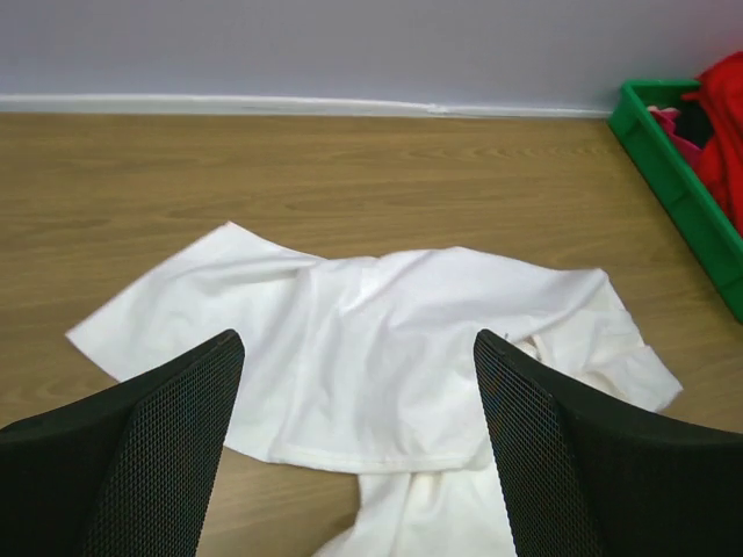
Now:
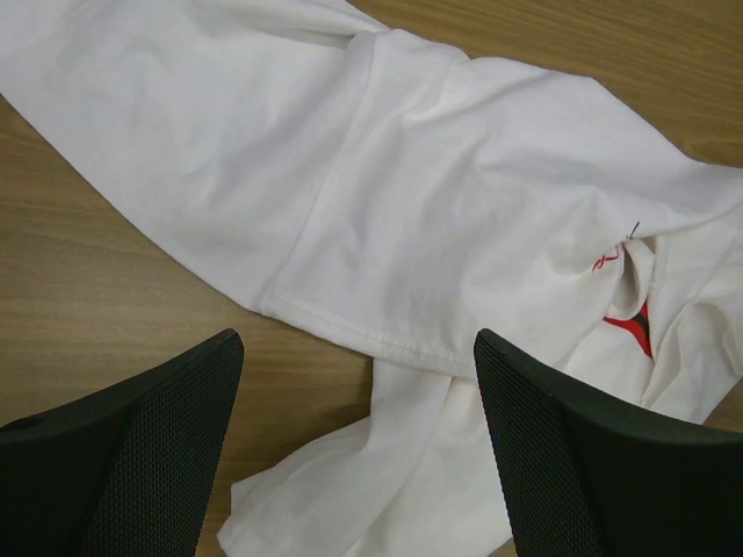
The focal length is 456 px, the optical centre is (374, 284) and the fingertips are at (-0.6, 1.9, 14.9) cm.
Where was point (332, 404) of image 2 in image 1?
[336, 516]
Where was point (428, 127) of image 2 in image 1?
[355, 312]
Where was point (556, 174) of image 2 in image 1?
[442, 318]
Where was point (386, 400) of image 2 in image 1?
[370, 502]
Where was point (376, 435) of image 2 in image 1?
[360, 524]
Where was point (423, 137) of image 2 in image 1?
[353, 320]
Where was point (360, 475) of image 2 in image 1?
[354, 554]
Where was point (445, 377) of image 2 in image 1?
[405, 474]
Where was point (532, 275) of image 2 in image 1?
[448, 388]
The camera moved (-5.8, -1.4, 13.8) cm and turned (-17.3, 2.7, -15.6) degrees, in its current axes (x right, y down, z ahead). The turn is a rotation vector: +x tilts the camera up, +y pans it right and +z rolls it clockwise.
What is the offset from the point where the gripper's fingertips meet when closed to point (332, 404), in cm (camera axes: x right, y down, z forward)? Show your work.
Same point in image 1: (336, 516)
Lens distortion: small
Without the rotation = (336, 516) rotated by (17.3, -2.7, 15.6) degrees = (281, 345)
Disparity in y = 345 - 404 = -59 px
Pixels from centre = 345 - 284 = 61 px
Depth = (focal length * move down - pixels from centre * move ahead) / disparity = (456 * (-1.4) - 61 * 13.8) / (-59) = (-638.4 - 841.8) / (-59) = -1480.2 / (-59) = 25.1 cm
Right of the camera = (x - centre x) * depth / focal length = (332 - 374) * 25.1 / 456 = -2.3 cm
Down from the camera = (y - centre y) * depth / focal length = (404 - 284) * 25.1 / 456 = 6.6 cm
Offset = (right, down, depth) - fingertips = (-2.3, 6.6, 25.1) - (-0.6, 1.9, 14.9) = (-1.7, 4.7, 10.2) cm
Would the fingertips close on that exact spot? no
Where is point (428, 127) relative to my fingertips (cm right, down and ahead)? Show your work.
Same point in image 1: (355, 312)
Lens distortion: small
Without the rotation = (355, 312) rotated by (17.3, -2.7, 15.6) degrees = (345, 164)
Disparity in x = 345 - 428 = -83 px
Pixels from centre = 345 - 374 = -29 px
Depth = (focal length * move right - pixels from centre * move ahead) / disparity = (456 * (-5.8) - (-29) * 13.8) / (-83) = (-2644.8 - (-400.2)) / (-83) = -2244.6 / (-83) = 27.0 cm
Right of the camera = (x - centre x) * depth / focal length = (428 - 374) * 27.0 / 456 = 3.2 cm
Down from the camera = (y - centre y) * depth / focal length = (127 - 284) * 27.0 / 456 = -9.3 cm
Offset = (right, down, depth) - fingertips = (3.2, -9.3, 27.0) - (-0.6, 1.9, 14.9) = (3.8, -11.2, 12.1) cm
Would the fingertips close on that exact spot? no
